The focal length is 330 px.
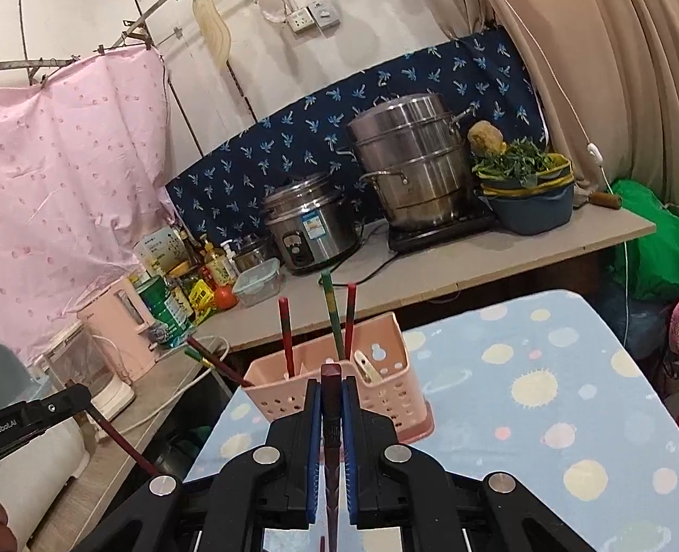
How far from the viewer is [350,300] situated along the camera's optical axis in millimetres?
304

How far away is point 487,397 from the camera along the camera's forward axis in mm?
365

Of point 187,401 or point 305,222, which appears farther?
point 305,222

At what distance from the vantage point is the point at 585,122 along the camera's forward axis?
75.1 centimetres

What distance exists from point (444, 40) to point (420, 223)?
78.8 centimetres

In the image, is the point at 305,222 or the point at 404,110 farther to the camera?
the point at 305,222

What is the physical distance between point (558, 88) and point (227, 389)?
1301mm

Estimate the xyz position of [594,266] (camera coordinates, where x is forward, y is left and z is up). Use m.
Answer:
(0.634, -0.611, 0.040)

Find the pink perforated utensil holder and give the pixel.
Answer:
(387,370)

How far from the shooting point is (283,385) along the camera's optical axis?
1.087 feet

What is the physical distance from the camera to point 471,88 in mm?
918

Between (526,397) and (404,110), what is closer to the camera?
(526,397)

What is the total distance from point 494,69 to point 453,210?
548 mm

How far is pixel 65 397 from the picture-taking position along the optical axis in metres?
0.16

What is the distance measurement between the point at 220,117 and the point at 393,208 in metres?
0.88

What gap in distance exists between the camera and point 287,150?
1122mm

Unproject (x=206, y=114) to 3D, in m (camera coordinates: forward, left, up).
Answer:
(1.203, 0.542, 0.685)

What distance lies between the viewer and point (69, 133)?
0.81 meters
